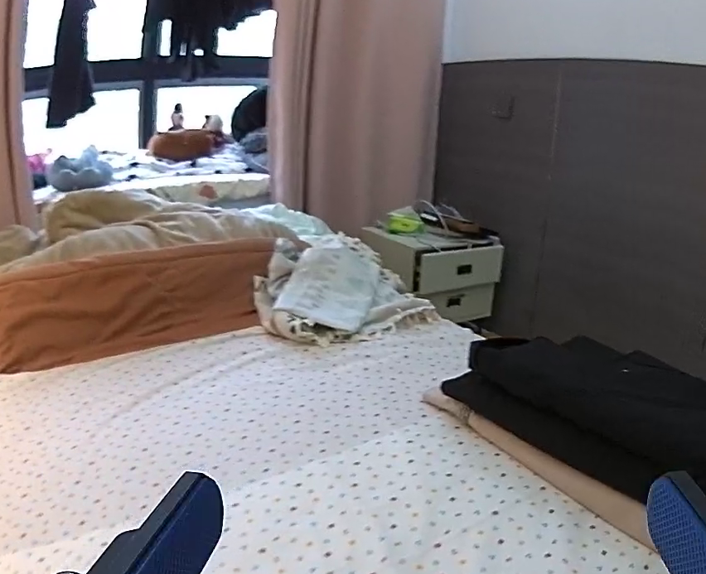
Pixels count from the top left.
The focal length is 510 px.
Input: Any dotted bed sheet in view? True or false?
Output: true
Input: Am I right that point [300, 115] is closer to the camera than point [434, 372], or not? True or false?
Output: false
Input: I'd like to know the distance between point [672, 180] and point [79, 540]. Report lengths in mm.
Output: 1656 mm
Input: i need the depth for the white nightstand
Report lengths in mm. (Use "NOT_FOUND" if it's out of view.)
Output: 1838 mm
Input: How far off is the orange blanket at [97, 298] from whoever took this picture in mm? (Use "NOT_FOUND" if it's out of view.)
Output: 980 mm
